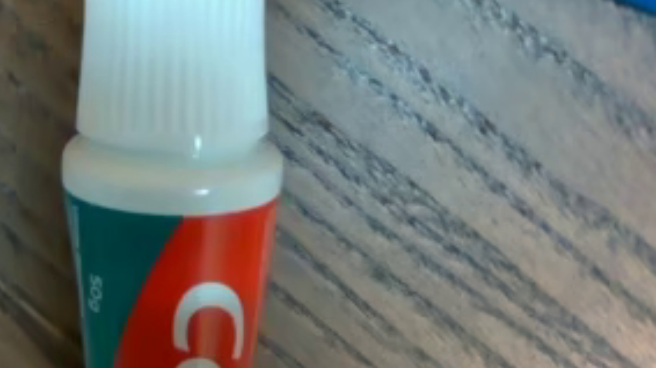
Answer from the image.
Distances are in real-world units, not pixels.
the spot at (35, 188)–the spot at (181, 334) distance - 1.1 inches.
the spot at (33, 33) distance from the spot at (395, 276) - 2.1 inches.
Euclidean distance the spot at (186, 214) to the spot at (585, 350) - 2.6 inches.
